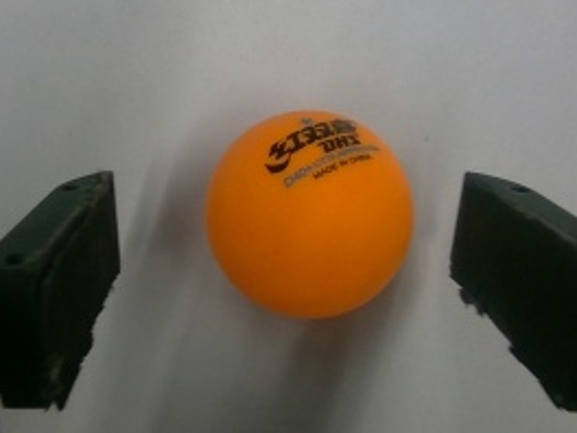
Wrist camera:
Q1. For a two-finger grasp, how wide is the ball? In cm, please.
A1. 4.0cm

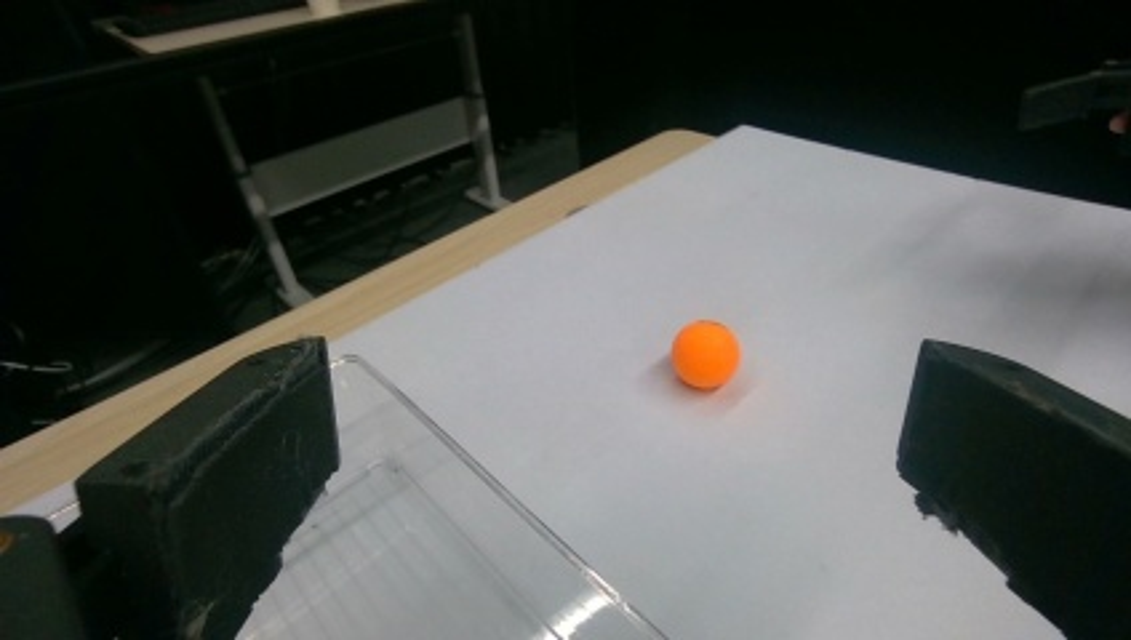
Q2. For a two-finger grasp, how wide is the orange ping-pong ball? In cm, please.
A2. 3.8cm

